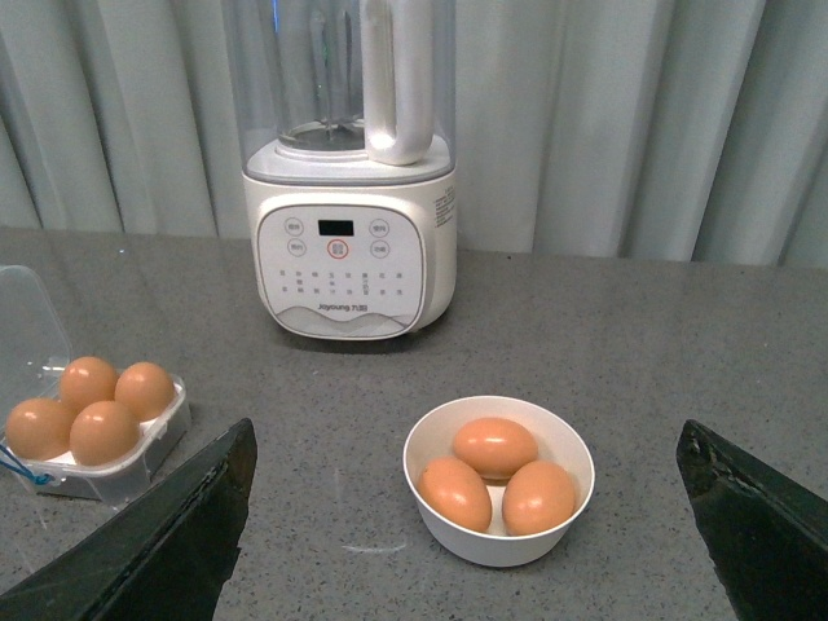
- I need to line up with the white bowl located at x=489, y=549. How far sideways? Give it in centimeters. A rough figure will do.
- Looks like 3 cm right.
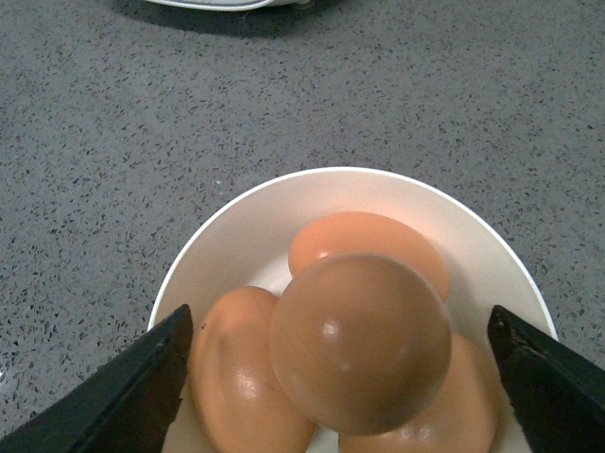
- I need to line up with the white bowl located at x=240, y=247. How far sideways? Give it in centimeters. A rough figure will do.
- Looks like 3 cm left.
